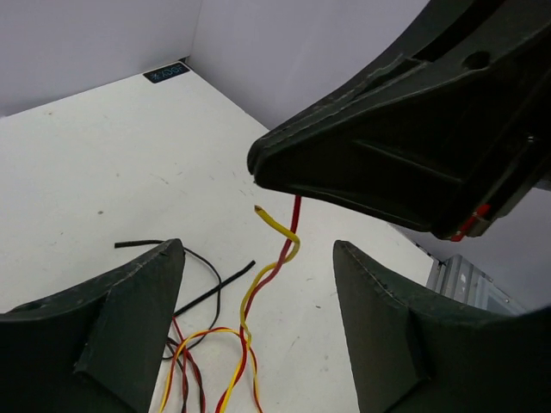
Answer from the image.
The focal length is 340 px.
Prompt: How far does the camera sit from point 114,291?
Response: 90 mm

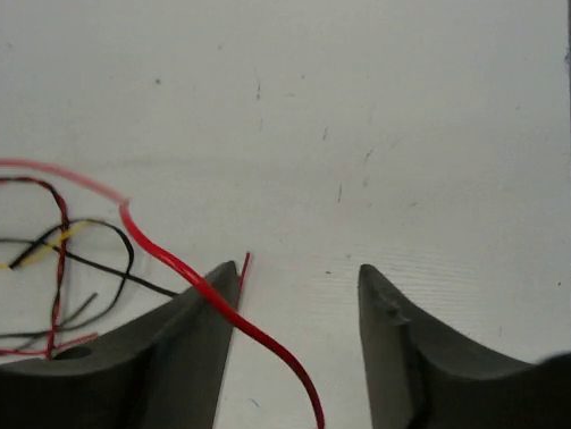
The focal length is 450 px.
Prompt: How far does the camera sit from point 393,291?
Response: 113 mm

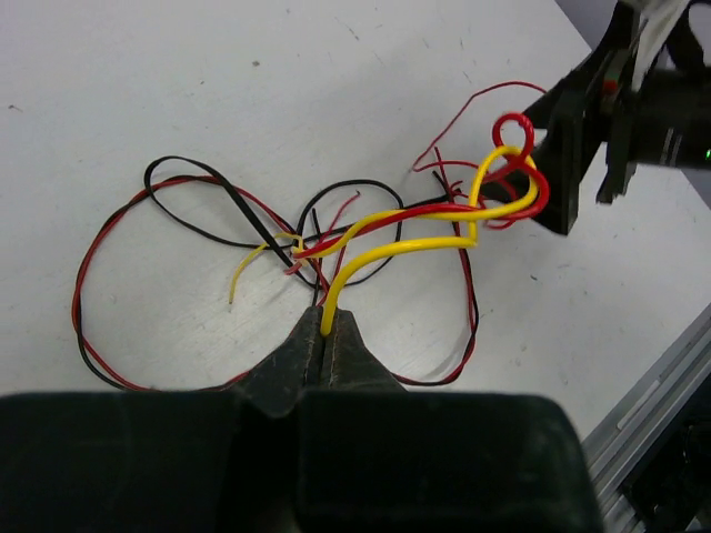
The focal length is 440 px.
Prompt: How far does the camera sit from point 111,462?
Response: 32 mm

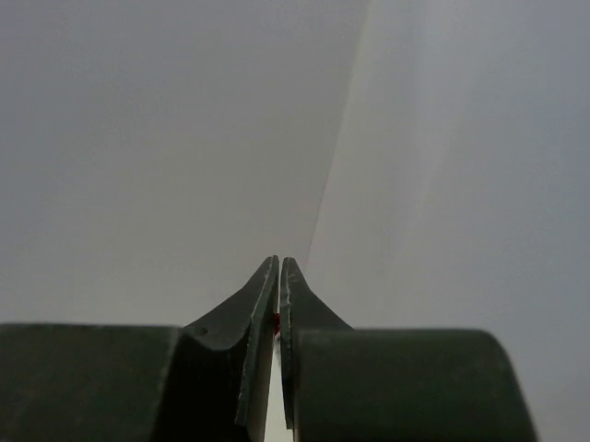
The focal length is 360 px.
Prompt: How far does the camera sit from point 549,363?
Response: 255 mm

